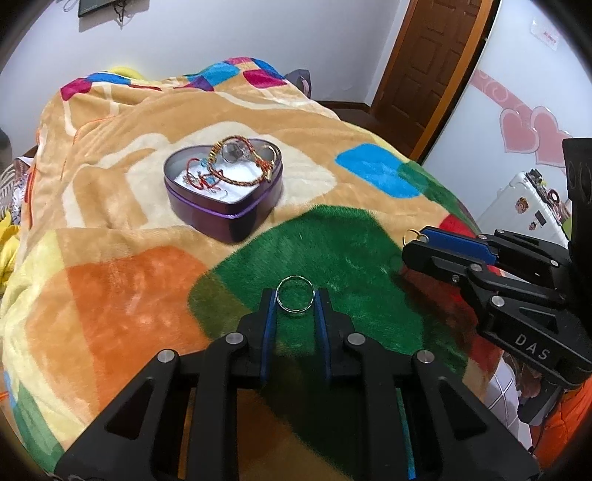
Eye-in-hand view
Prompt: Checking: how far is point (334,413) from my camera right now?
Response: About 0.091 meters.

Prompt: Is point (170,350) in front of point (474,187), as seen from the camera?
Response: Yes.

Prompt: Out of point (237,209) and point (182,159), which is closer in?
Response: Point (237,209).

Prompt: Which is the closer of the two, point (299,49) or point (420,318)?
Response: Point (420,318).

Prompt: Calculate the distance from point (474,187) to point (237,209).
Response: About 1.167 meters.

